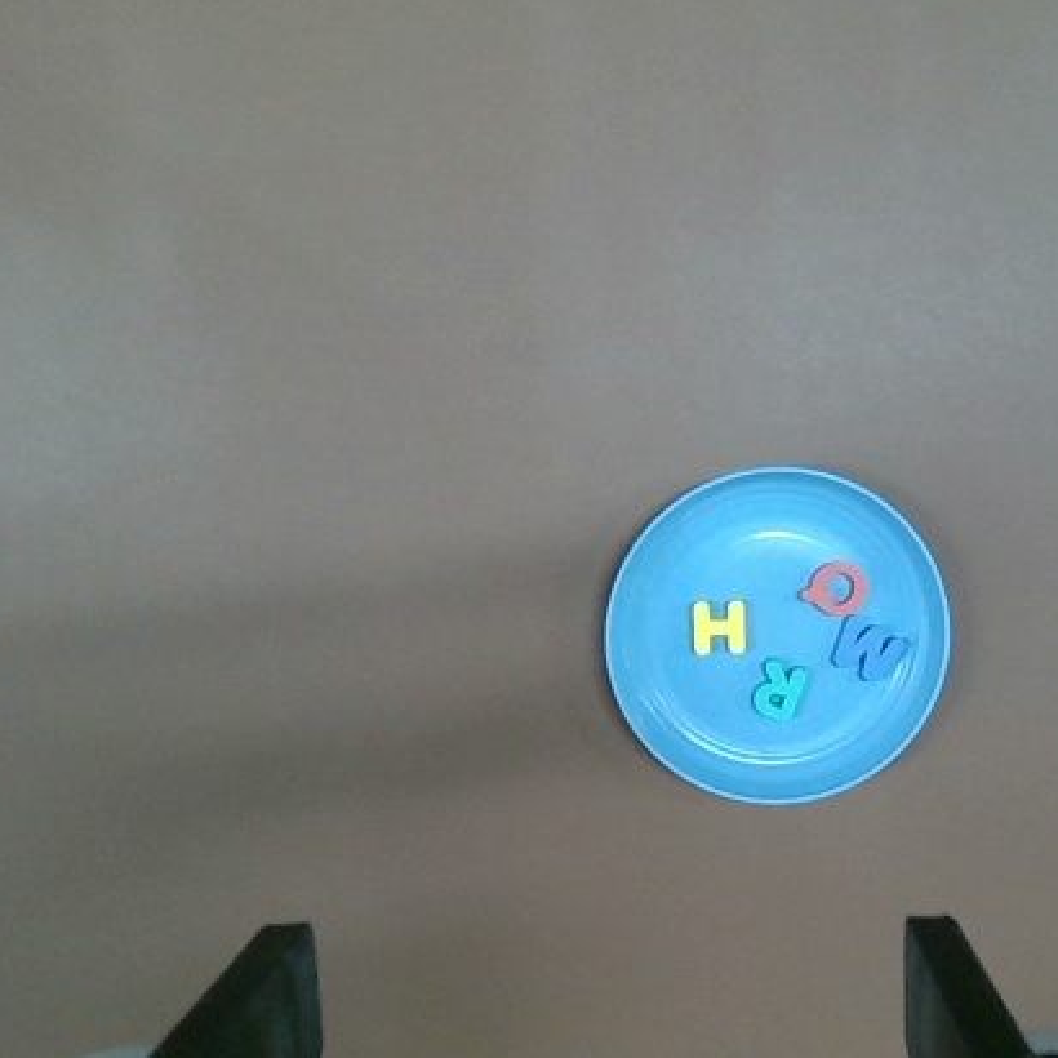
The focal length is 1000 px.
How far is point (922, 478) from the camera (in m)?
0.581
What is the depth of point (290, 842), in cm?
61.5
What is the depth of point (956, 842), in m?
0.614
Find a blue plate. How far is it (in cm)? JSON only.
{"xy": [752, 747], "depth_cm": 59.7}
